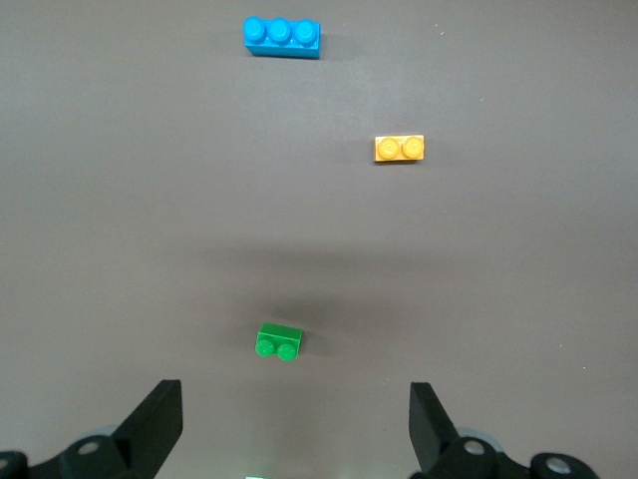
> 0.11 m of clearance, enough for the green two-stud brick near column 280, row 341? Reply YES or NO.
YES.
> Is it the green two-stud brick near column 280, row 341 or the blue three-stud brick near column 283, row 36 that's farther from the camera?
The green two-stud brick.
> So how far away from us is the yellow block in this picture?
0.491 m.
